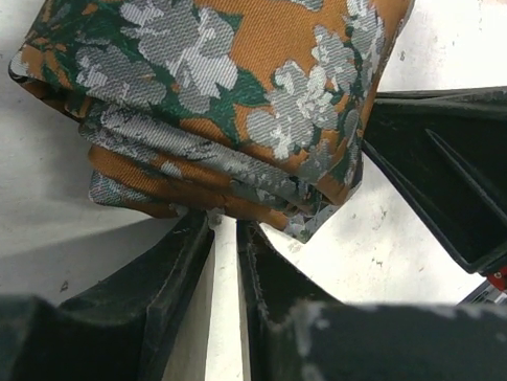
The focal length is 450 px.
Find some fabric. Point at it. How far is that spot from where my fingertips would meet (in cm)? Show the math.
Where the fingertips would meet: pixel (221, 219), depth ~ 14.9 cm
Fabric: pixel (215, 28), depth ~ 8.3 cm
Forward = object depth - fingertip depth = 8.3 - 14.9 = -6.6 cm
Right of the fingertips ~ 0.1 cm
Down from the fingertips ~ -4.2 cm
Total distance = sqrt(forward**2 + right**2 + down**2) = sqrt((-6.6)**2 + 0.1**2 + (-4.2)**2) = 7.8 cm
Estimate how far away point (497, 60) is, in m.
0.357
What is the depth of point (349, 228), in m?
0.229
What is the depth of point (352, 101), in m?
0.103
